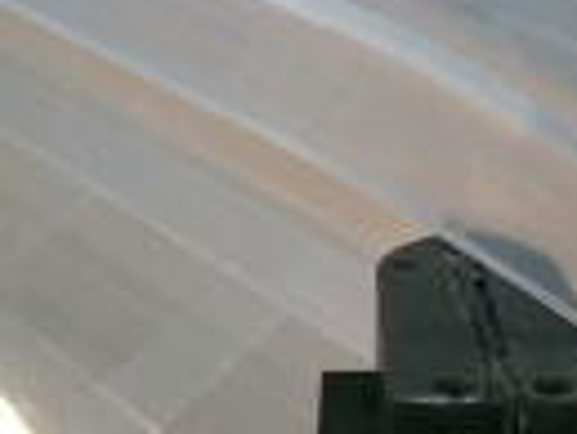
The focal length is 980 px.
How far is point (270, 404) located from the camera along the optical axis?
374 millimetres

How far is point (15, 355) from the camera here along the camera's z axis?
412mm

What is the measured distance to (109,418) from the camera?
380mm

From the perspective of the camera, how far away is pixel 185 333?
406 millimetres

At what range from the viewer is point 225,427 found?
14.57 inches

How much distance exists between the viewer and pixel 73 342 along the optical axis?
1.353 ft

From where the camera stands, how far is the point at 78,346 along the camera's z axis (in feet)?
1.343

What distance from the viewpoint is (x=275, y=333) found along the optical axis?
0.399 metres

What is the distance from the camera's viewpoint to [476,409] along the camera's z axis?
0.266 ft
